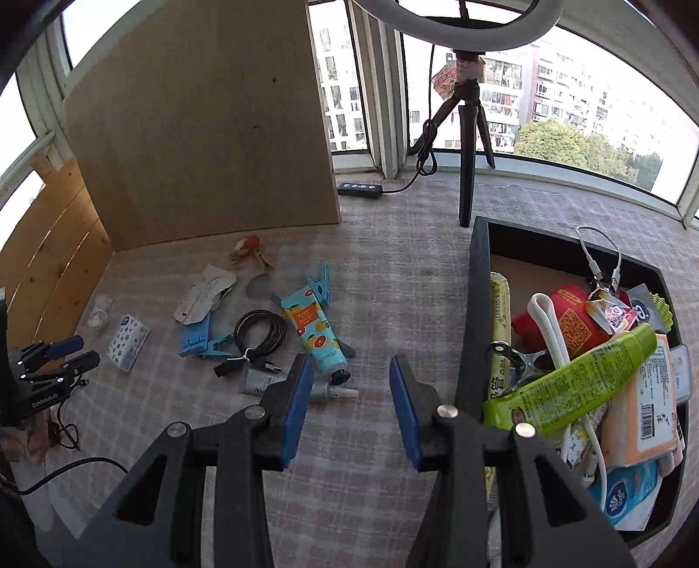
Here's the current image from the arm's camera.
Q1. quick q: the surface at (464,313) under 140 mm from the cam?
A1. No

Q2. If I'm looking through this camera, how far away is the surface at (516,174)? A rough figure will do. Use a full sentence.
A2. Judging by eye, the surface at (516,174) is 369 mm from the camera.

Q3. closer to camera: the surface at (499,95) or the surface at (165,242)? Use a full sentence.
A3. Comparing the surface at (499,95) and the surface at (165,242), the smaller distance from the camera belongs to the surface at (499,95).

